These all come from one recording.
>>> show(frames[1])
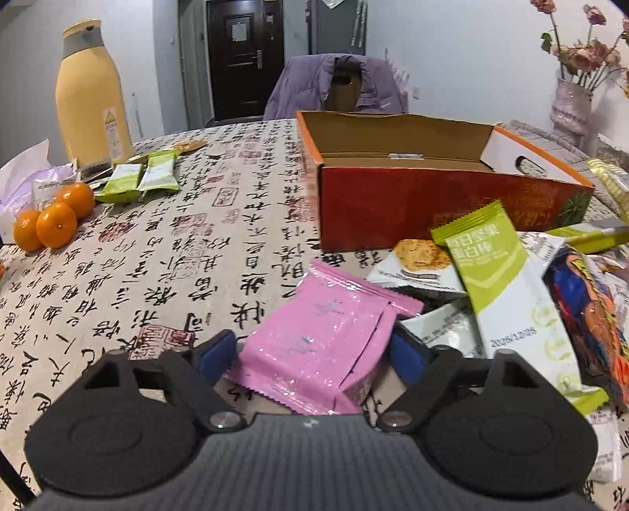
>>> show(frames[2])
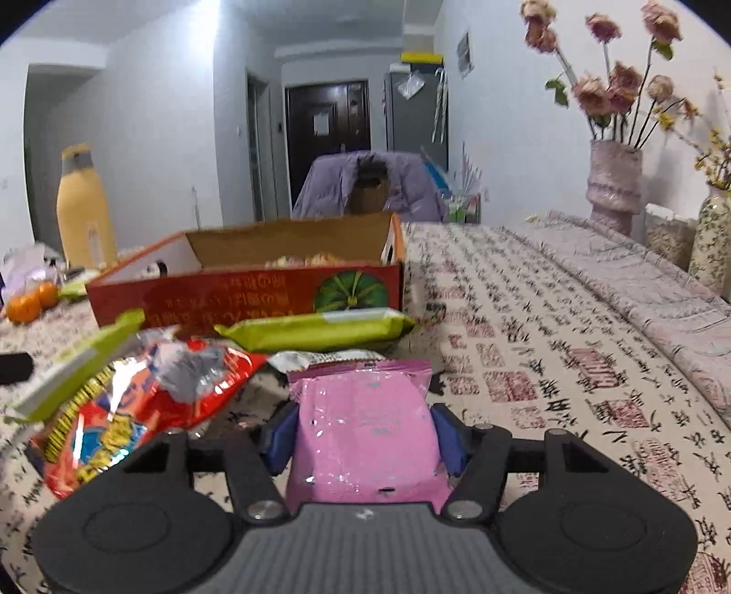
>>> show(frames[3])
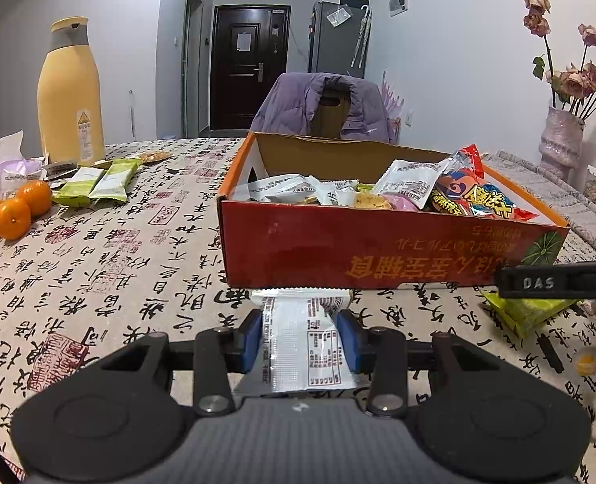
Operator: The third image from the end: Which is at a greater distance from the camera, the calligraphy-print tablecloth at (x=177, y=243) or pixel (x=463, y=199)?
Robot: calligraphy-print tablecloth at (x=177, y=243)
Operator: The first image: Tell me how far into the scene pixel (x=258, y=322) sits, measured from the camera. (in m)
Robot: 0.172
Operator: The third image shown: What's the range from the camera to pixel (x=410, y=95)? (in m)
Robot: 1.739
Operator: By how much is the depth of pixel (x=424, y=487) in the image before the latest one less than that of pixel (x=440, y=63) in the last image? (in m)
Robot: 1.207
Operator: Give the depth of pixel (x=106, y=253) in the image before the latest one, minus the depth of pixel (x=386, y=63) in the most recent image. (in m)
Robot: -1.480
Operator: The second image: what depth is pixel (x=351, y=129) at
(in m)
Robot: 4.103
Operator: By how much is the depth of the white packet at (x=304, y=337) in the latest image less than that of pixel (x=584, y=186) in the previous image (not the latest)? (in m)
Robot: 0.680
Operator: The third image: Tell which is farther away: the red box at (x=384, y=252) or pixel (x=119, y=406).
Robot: red box at (x=384, y=252)
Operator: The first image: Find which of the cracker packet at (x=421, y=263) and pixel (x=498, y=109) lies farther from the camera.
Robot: pixel (x=498, y=109)
